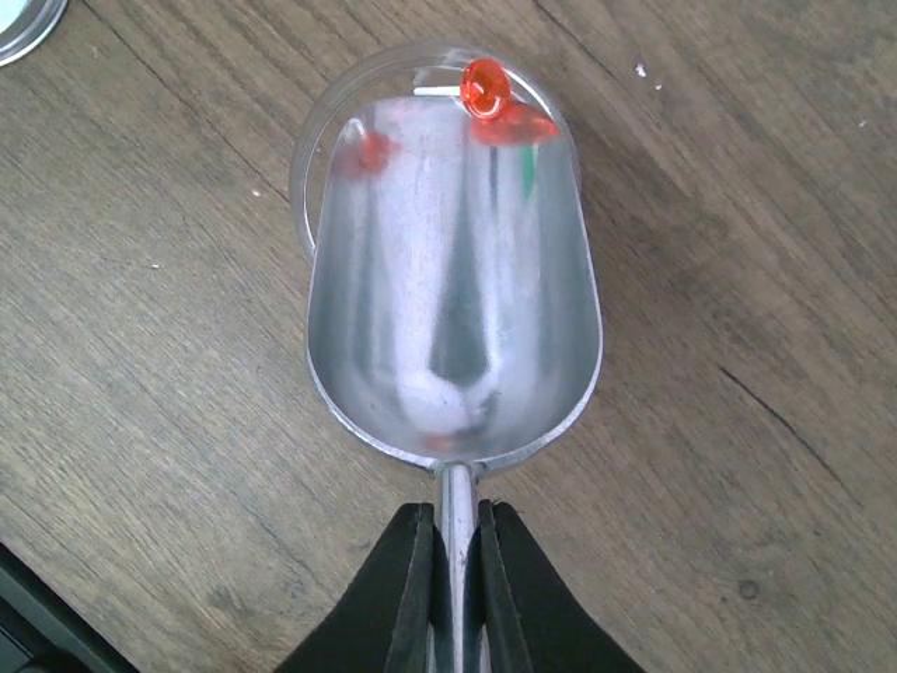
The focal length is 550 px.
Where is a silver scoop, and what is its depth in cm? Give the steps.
Position in the image: (456, 316)
Edges: (310, 368), (588, 400)
Size in pixels = sqrt((588 - 310)**2 + (400 - 368)**2) = 280 px
Real size ~ 5.4 cm
Depth = focal length * real size / size in pixels = 550 * 5.4 / 280 = 10.6 cm
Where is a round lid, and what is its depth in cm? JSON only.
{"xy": [25, 27], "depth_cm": 20.4}
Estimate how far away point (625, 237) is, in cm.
21.4
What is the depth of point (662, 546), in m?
0.216
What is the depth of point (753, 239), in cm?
21.4
